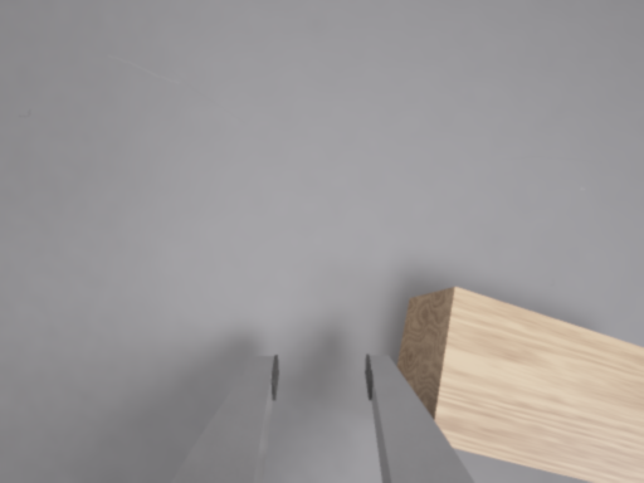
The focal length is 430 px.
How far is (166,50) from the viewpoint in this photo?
8.32 inches

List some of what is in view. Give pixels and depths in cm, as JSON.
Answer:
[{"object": "block", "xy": [526, 386], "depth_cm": 17.3}]

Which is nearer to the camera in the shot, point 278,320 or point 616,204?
point 278,320

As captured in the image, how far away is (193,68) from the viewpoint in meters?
0.213

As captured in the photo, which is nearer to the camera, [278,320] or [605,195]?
[278,320]

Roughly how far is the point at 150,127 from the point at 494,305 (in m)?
0.174

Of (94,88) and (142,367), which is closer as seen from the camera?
(142,367)

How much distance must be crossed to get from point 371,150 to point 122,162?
4.84 inches

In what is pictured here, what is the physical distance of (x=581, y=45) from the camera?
0.294m

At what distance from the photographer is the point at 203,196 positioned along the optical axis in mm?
198

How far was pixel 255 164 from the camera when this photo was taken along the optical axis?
0.209m

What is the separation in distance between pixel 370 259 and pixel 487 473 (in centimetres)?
11.5

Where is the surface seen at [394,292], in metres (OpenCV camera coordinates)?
(0.036, 0.025, 0.212)

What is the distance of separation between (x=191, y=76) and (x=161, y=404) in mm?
153

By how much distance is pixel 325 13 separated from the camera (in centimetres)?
24.3

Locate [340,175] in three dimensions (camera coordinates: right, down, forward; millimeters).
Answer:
(9, -34, 220)

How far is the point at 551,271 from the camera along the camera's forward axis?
241 millimetres

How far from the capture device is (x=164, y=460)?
6.64 inches
